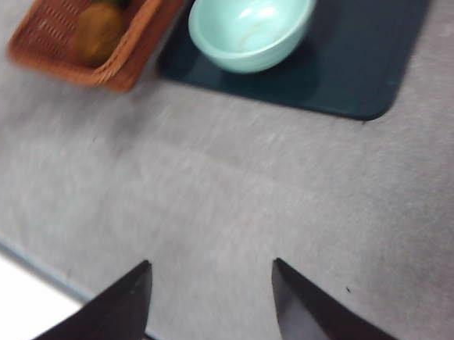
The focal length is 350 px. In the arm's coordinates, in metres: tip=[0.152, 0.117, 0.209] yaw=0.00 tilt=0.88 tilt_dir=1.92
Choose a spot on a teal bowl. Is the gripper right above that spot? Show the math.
Teal bowl: pixel (244, 35)
Where the gripper would land: (299, 317)
Error right in the image ≈ -0.028 m
Error up in the image ≈ 0.300 m
Image right, in the arm's axes = (cos(yaw), sin(yaw)) = (cos(0.00), sin(0.00)) = (1.000, 0.000)
Image up, in the arm's axes = (-sin(yaw), cos(yaw)) = (0.000, 1.000)
Move = error right × image right + error up × image up = -0.028 × (1.000, 0.000) + 0.300 × (0.000, 1.000) = (-0.028, 0.300) m
New position = tip + move = (0.152, 0.117) + (-0.028, 0.300) = (0.124, 0.417) m
Distance to move = √((-0.028)² + 0.300²) = 0.301 m
Lined up (within 0.02 m)? 0.301 ≥ 0.02, so no
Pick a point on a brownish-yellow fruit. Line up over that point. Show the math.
Brownish-yellow fruit: pixel (102, 25)
Where the gripper would land: (299, 317)
Error right in the image ≈ -0.199 m
Error up in the image ≈ 0.343 m
Image right, in the arm's axes = (cos(yaw), sin(yaw)) = (cos(0.00), sin(0.00)) = (1.000, 0.000)
Image up, in the arm's axes = (-sin(yaw), cos(yaw)) = (0.000, 1.000)
Move = error right × image right + error up × image up = -0.199 × (1.000, 0.000) + 0.343 × (0.000, 1.000) = (-0.199, 0.343) m
New position = tip + move = (0.152, 0.117) + (-0.199, 0.343) = (-0.047, 0.460) m
Distance to move = √((-0.199)² + 0.343²) = 0.397 m
Lined up before moving (within 0.02 m)? 0.397 ≥ 0.02, so no
